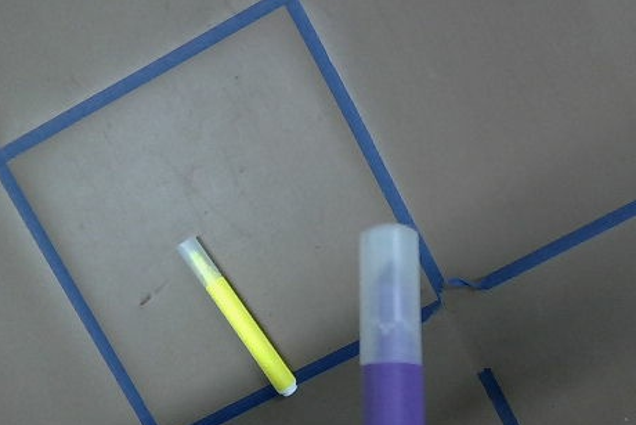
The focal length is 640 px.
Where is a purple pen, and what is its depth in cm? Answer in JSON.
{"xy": [390, 247], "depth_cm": 17.6}
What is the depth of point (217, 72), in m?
0.444
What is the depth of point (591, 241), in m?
0.448
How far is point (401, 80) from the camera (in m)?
0.440
